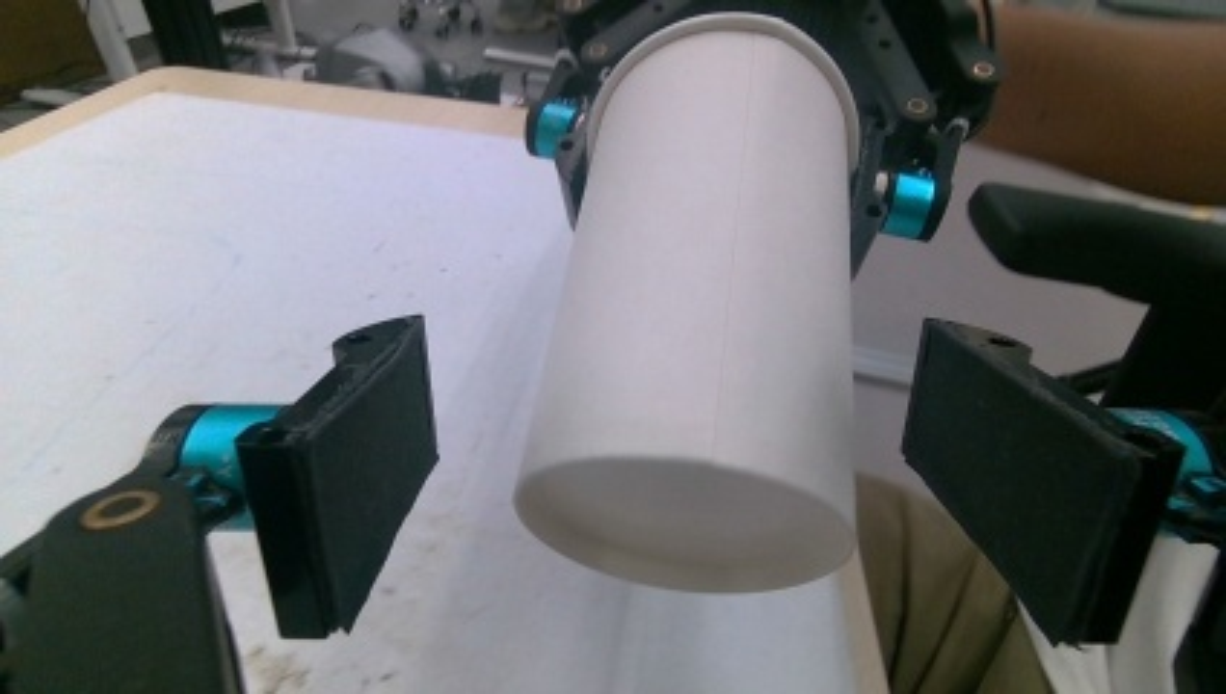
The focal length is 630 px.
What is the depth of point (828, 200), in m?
0.13
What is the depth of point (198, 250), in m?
0.34
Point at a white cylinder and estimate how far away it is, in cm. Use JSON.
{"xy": [686, 493], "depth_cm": 9.7}
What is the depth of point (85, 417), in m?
0.25
